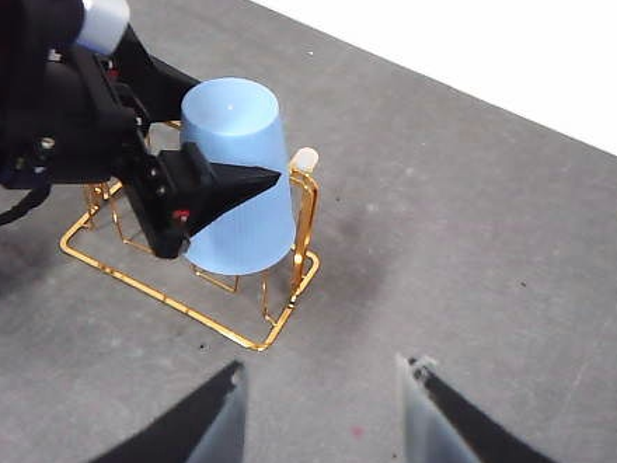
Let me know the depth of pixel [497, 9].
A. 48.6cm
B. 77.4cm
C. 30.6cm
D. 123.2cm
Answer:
B. 77.4cm
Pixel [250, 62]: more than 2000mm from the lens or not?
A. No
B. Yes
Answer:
A. No
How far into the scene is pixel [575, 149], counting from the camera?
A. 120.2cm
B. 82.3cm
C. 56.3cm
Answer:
B. 82.3cm
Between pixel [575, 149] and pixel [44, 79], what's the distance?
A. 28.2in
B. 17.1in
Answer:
A. 28.2in
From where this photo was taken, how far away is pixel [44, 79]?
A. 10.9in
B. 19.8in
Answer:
A. 10.9in
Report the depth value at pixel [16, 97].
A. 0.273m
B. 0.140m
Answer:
A. 0.273m
